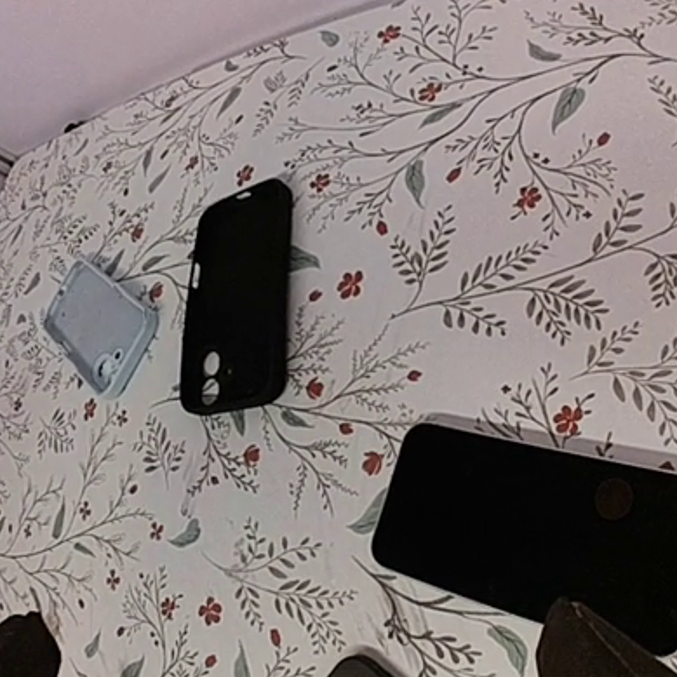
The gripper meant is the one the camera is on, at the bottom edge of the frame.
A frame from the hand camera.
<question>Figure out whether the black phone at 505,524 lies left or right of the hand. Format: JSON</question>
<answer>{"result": "right"}</answer>
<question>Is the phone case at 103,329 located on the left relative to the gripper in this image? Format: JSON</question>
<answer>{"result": true}</answer>
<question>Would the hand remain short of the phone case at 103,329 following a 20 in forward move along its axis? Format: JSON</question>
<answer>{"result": false}</answer>
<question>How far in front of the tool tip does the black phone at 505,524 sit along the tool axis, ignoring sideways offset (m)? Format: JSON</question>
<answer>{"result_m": 0.111}</answer>
